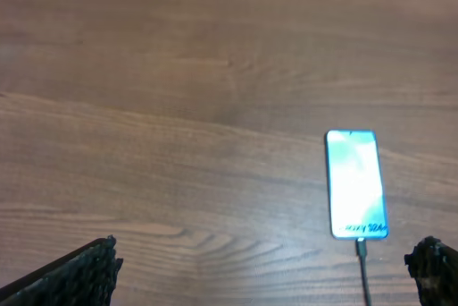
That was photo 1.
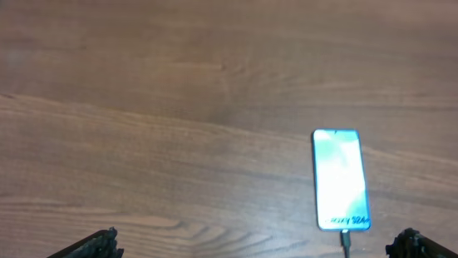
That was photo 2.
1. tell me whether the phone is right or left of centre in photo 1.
right
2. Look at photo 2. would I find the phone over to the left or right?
right
